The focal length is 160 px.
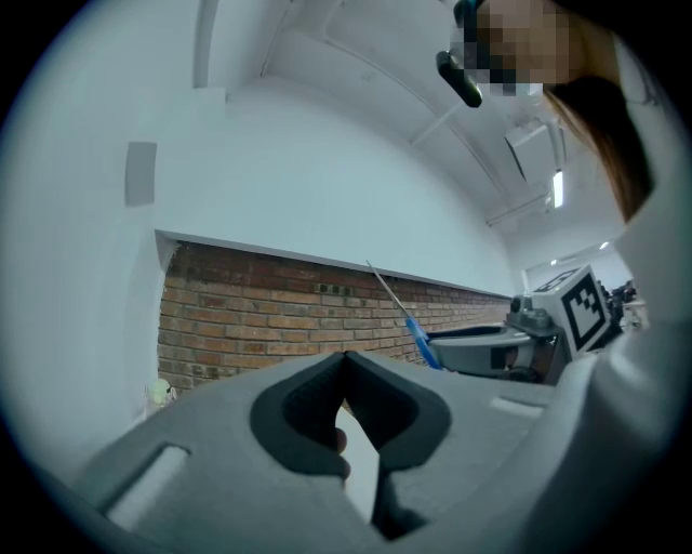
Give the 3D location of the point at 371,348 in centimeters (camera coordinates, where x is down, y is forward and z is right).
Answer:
(41.5, 86.2, 14.7)

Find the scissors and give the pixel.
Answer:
(409,319)

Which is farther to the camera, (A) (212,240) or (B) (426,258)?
(B) (426,258)

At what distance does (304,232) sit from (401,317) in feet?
2.619

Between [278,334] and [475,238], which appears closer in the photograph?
[278,334]

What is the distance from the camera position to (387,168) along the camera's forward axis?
114.1 cm

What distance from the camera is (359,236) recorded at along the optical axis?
818mm

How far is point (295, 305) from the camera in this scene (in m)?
0.734

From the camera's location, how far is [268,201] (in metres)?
0.627

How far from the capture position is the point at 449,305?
1.352 metres

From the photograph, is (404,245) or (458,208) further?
(458,208)

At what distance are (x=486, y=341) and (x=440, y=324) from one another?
1.354 meters

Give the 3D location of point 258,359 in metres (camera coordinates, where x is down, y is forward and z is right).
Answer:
(0.360, 0.600, -0.365)

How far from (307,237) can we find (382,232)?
1.462 ft

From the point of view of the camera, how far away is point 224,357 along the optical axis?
53.5 centimetres

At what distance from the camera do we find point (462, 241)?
1.521m

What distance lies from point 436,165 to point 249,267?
252.1cm

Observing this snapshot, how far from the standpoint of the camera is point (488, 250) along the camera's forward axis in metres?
2.074
